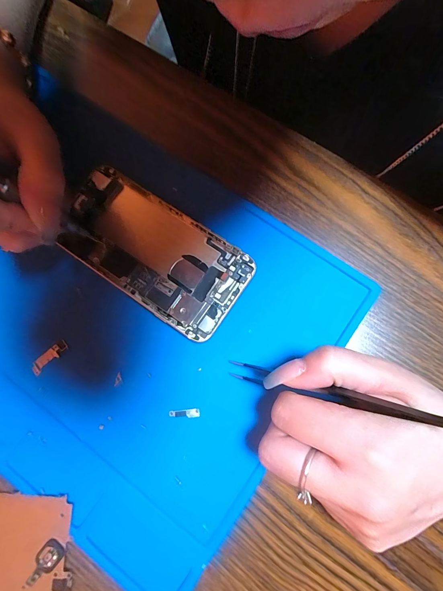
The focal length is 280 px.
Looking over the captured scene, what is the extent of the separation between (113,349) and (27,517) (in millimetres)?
105

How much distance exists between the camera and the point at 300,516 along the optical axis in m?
0.163

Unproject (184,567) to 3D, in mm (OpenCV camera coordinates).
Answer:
(-21, 151, 157)

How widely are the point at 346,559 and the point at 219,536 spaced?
72 mm

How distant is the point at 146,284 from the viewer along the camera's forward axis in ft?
0.614

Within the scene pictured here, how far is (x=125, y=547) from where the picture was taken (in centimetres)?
16.1

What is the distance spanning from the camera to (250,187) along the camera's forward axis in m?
0.205

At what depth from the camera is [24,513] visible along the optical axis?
164 millimetres

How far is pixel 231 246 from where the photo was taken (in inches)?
7.45

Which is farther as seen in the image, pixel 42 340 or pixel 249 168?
pixel 249 168

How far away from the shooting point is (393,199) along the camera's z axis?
0.201 metres

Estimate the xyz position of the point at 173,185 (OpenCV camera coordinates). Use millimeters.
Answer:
(-34, -79, 203)

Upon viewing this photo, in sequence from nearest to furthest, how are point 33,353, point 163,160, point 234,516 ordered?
1. point 234,516
2. point 33,353
3. point 163,160

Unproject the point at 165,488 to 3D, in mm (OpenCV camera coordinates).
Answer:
(-33, 113, 166)

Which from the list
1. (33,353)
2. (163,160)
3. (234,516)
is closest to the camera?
(234,516)

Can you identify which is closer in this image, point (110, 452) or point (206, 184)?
point (110, 452)

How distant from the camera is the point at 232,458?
168 millimetres

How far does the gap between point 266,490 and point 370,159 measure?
0.224 metres

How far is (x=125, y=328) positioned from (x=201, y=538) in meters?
0.129

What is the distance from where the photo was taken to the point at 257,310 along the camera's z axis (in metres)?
0.186

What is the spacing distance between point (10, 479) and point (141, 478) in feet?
0.260

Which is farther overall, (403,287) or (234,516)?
(403,287)

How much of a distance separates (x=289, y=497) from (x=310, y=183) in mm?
203
